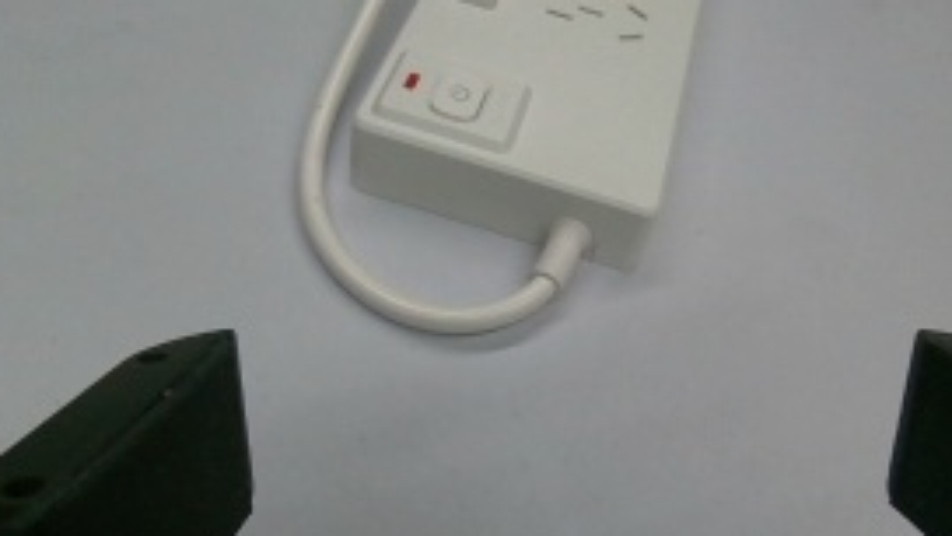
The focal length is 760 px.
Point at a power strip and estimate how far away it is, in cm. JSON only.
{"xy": [519, 110], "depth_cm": 20.9}
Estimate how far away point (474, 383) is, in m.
0.190
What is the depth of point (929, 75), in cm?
29.6
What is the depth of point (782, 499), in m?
0.189
